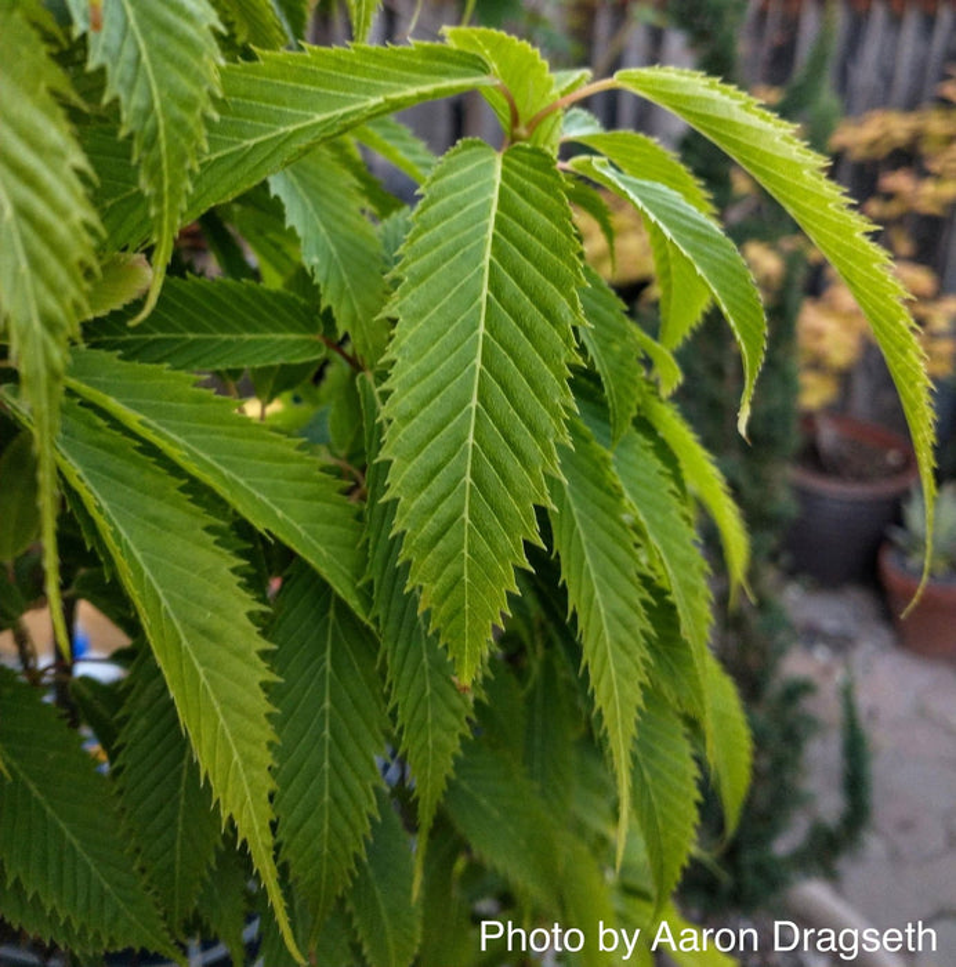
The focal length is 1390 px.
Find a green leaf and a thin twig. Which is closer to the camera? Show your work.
Green leaf: pixel (187, 620), depth ≈ 26.7 cm
Thin twig: pixel (569, 101), depth ≈ 29.8 cm
Depths: 26.7 < 29.8
Closer: green leaf
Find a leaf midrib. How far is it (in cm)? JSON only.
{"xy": [474, 394], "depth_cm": 25.5}
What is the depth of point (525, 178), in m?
0.27
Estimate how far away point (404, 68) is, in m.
0.27
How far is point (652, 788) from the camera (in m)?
0.33
